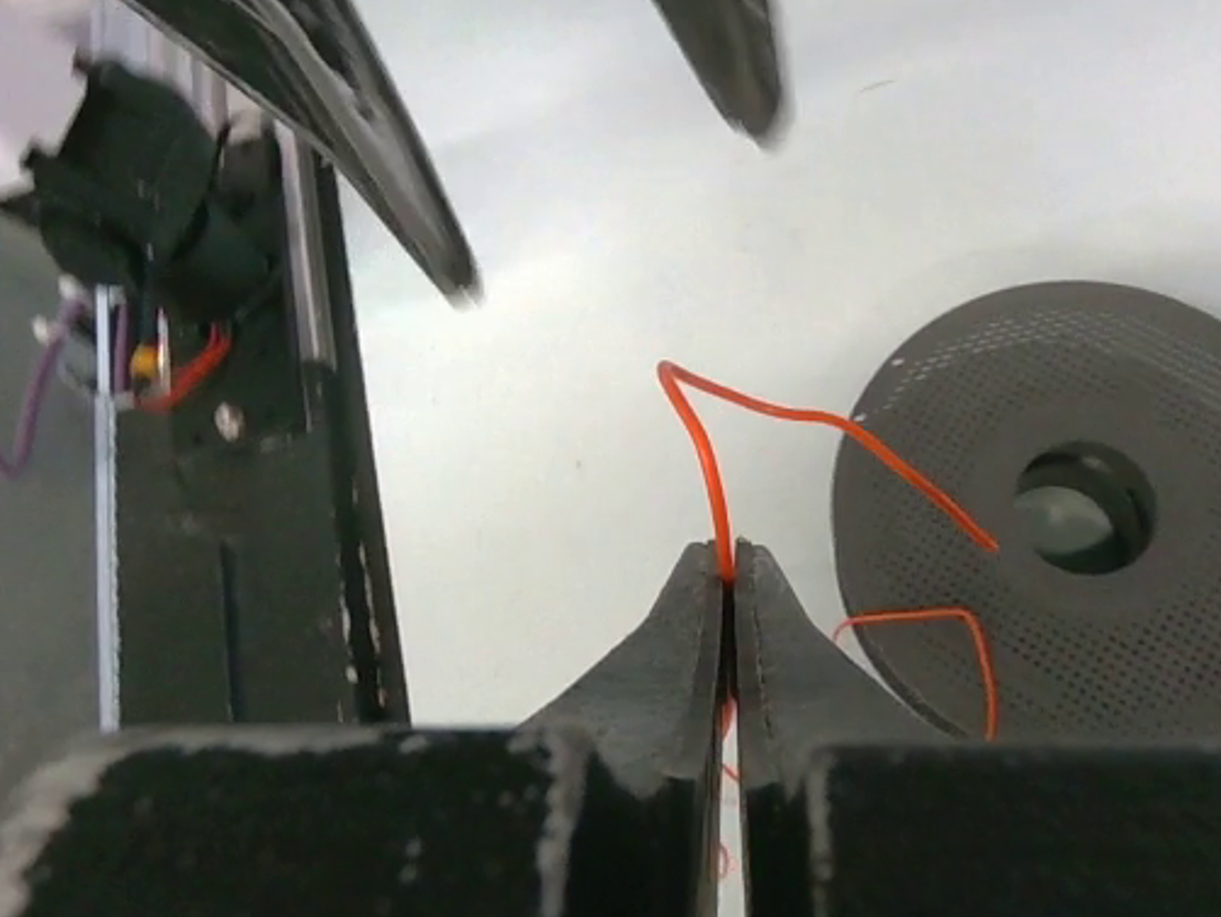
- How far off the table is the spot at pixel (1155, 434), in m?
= 0.064
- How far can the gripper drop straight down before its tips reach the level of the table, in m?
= 0.291
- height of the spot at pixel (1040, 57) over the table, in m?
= 0.000
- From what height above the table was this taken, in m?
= 0.436
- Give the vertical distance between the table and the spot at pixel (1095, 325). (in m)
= 0.064
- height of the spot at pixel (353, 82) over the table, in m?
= 0.349
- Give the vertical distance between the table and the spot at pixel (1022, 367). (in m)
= 0.065
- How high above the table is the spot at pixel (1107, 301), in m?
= 0.065
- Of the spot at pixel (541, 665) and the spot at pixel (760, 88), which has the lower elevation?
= spot at pixel (541, 665)
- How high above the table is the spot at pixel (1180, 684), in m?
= 0.064
